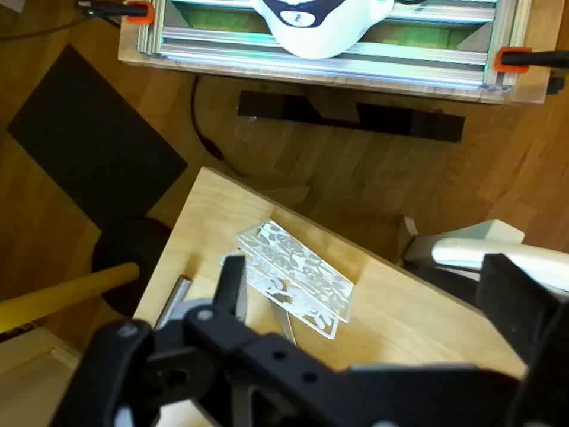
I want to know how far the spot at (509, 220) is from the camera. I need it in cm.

128.1 centimetres

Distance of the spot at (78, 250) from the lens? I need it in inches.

63.6 inches

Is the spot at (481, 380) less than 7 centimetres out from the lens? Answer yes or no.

No

